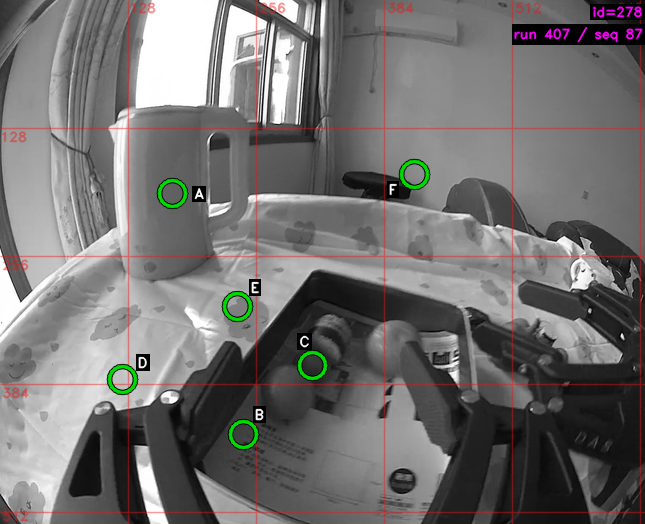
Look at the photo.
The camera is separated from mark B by 5 inches.
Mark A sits 10 inches from the camera.
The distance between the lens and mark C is 7 inches.
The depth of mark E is 10 inches.
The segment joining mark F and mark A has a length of 94 inches.
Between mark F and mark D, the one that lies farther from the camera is mark F.
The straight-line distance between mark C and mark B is 3 inches.
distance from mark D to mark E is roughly 5 inches
